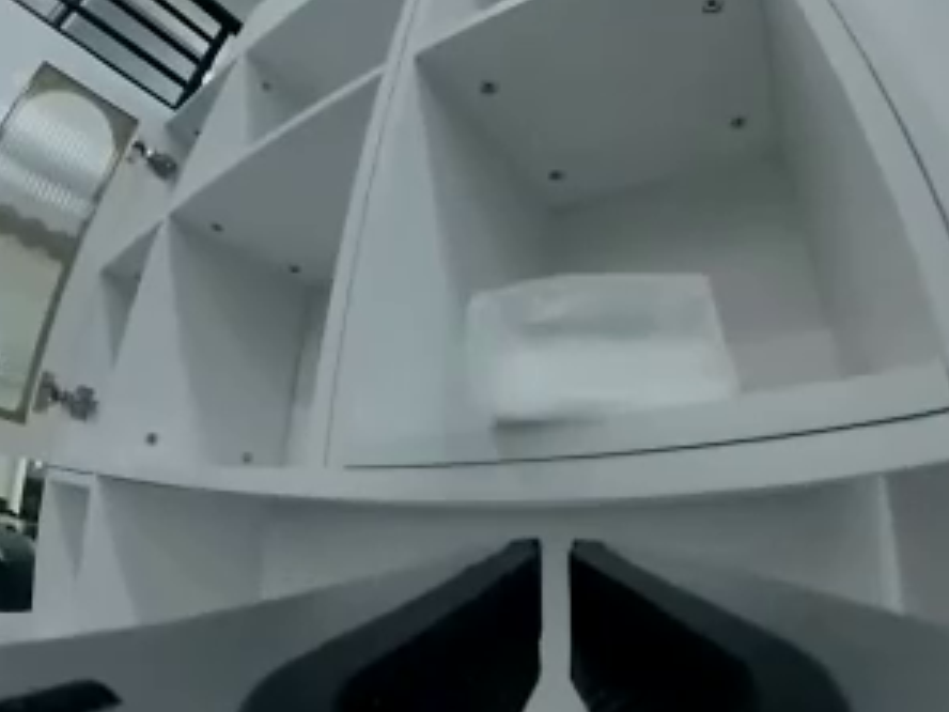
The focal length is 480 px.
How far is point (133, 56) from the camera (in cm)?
192.9
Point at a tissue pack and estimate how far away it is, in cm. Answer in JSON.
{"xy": [597, 354], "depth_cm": 19.3}
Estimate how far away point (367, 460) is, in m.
0.221
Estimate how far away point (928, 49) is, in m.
0.403
